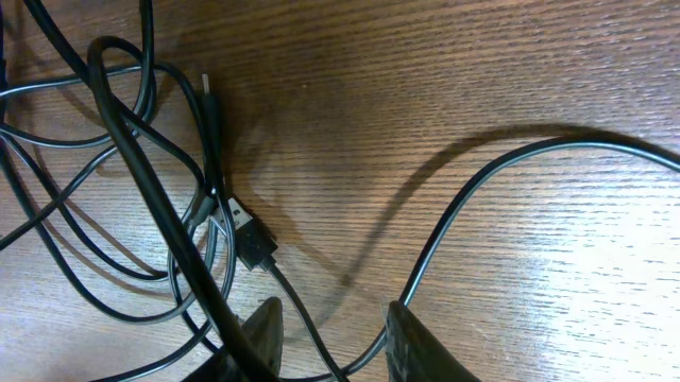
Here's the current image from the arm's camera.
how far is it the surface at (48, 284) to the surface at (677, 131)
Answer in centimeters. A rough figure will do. Close to 31 cm.
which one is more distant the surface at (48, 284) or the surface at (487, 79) That would be the surface at (48, 284).
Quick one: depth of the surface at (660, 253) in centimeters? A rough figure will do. 10 cm.
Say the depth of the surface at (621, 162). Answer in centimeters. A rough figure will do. Estimated at 10 cm.
